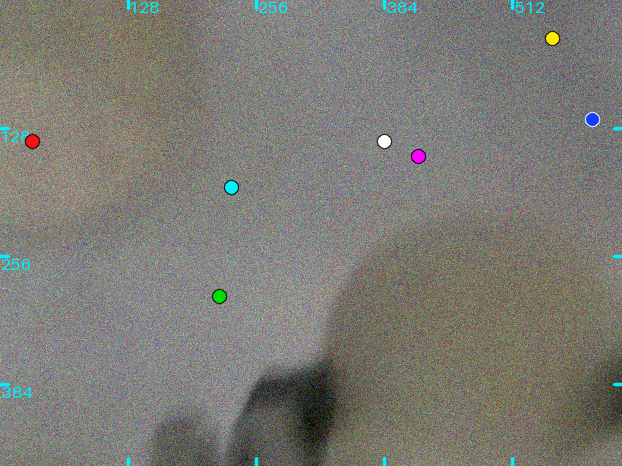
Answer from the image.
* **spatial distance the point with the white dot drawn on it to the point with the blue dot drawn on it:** 7.7 cm.
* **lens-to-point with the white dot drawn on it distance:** 30.5 cm.
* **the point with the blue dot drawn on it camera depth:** 33.2 cm.
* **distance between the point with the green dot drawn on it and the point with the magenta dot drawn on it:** 7.1 cm.
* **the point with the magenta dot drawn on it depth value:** 30.6 cm.
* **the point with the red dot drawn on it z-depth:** 29.1 cm.
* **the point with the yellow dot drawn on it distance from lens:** 32.5 cm.
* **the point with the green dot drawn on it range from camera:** 30.7 cm.
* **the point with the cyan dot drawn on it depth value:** 30.4 cm.
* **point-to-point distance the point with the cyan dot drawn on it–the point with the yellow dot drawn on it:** 11.4 cm.
